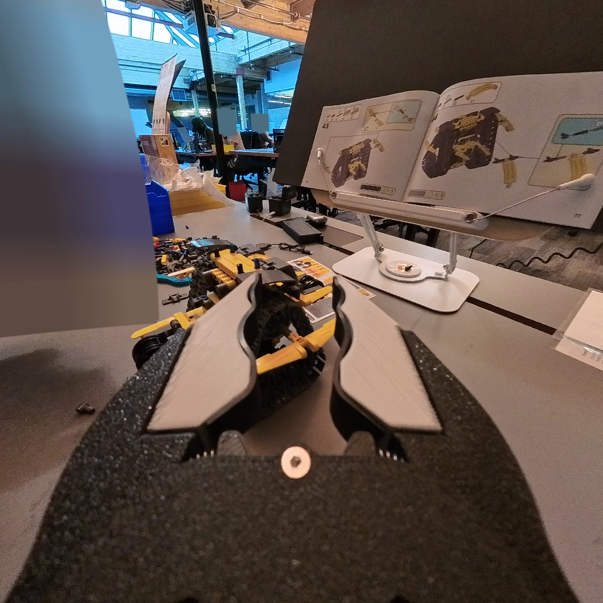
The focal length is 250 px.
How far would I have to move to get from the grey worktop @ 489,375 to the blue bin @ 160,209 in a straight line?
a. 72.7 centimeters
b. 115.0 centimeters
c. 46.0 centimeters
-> a
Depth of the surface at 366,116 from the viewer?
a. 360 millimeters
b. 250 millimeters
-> a
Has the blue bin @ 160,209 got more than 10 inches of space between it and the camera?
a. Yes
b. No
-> a
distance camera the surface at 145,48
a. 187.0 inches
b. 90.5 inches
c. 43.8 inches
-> a
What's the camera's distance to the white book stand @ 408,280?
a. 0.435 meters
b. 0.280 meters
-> a
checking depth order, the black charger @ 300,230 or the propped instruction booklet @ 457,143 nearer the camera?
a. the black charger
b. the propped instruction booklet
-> b
